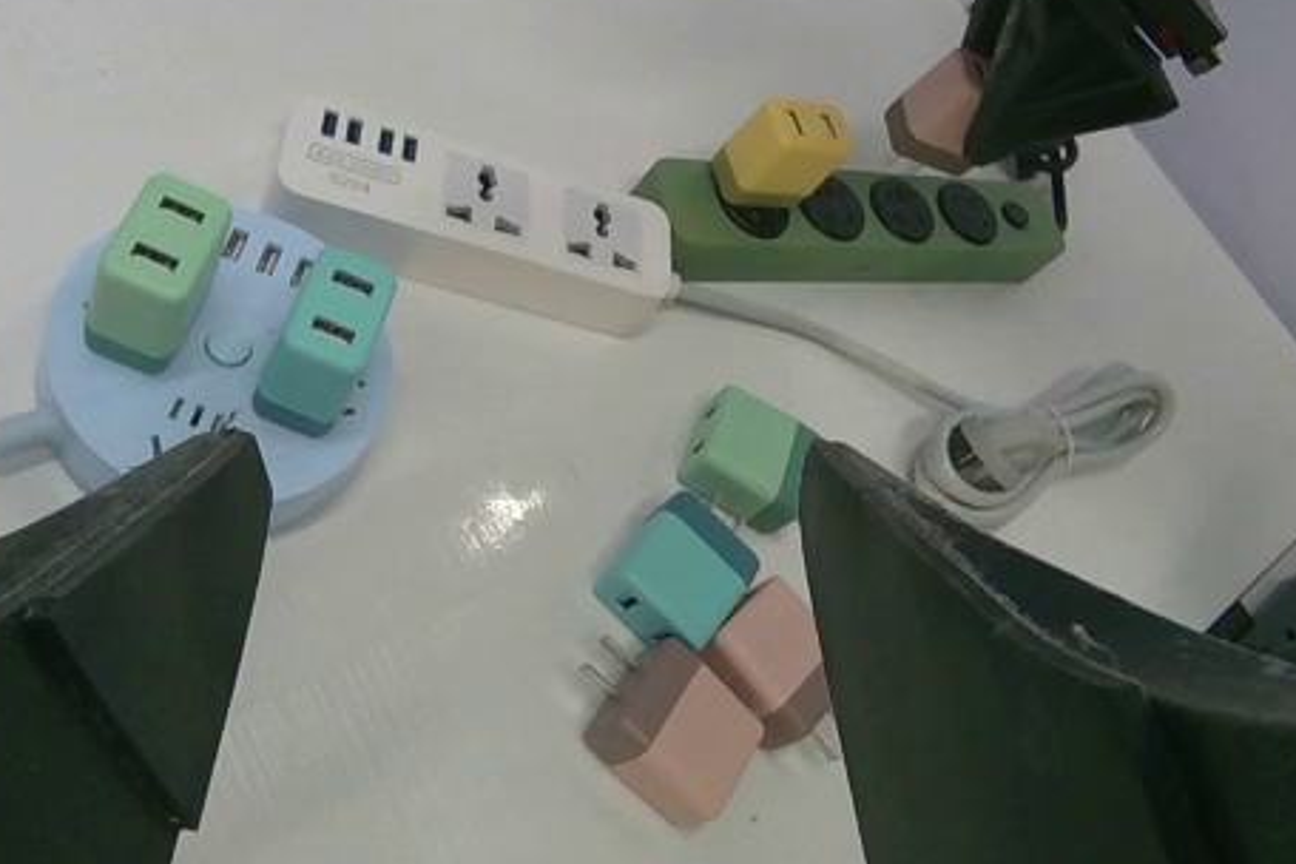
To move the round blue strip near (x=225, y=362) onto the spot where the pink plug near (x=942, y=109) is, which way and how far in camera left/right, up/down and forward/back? 25.5 cm right, 9.8 cm up and 10.0 cm forward
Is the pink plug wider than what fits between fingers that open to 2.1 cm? yes
